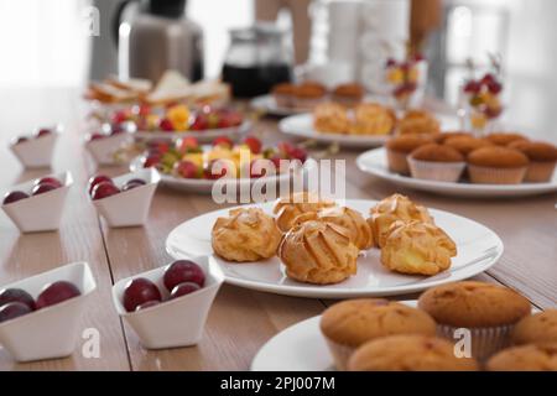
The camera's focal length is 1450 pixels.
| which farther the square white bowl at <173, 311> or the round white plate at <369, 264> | The round white plate. |
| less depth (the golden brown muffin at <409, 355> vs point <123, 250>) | The golden brown muffin at <409, 355>. |
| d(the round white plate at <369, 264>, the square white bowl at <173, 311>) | 23.1 cm. |
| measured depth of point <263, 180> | 149.7 cm. |
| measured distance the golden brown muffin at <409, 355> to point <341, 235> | 25.6 cm. |
